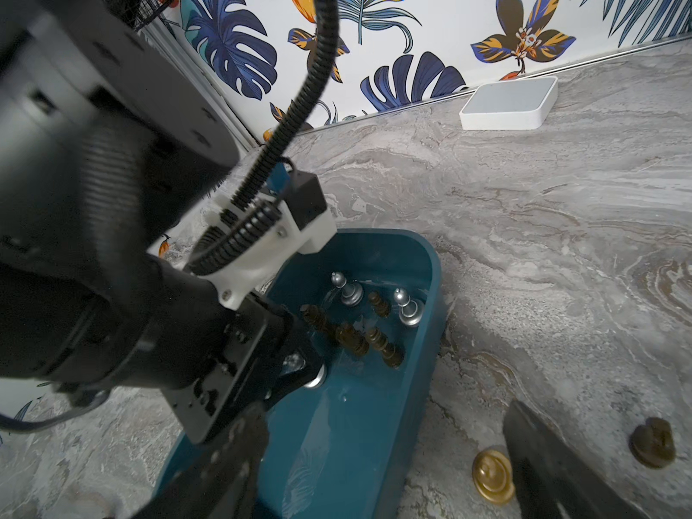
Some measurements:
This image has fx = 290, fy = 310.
> Measuring the silver pawn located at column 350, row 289's sideways offset from the gripper along the camera's right-to-left axis, is it negative or positive?
A: positive B: negative
A
> Sweeping left in the camera image, does the gripper travel away from or toward the silver pawn?
A: away from B: toward
B
